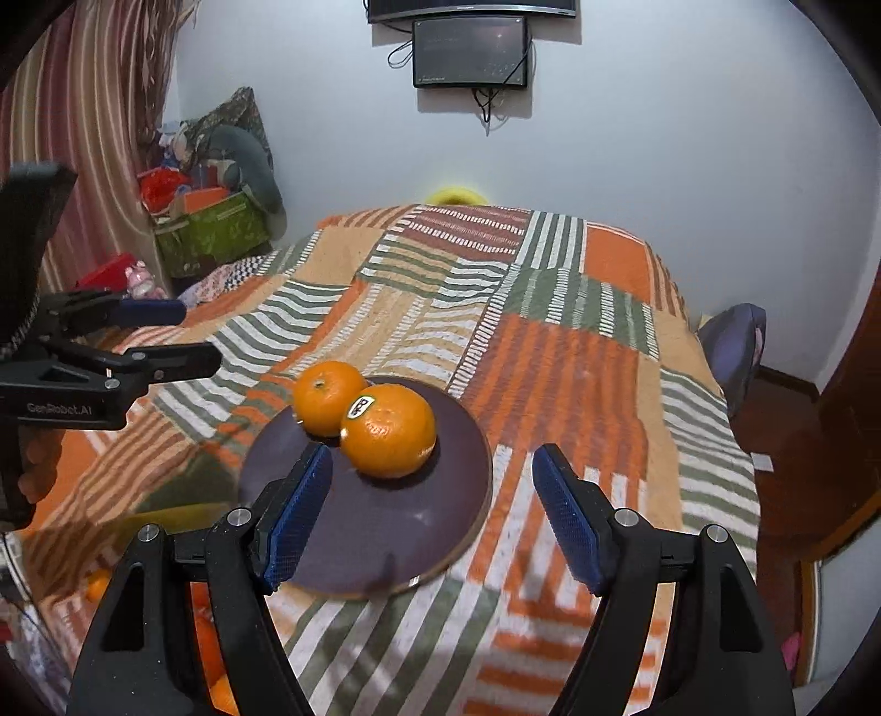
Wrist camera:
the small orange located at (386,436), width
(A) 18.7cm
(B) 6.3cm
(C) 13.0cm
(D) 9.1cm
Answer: (B)
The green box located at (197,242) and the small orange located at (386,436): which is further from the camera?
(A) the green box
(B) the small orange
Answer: (A)
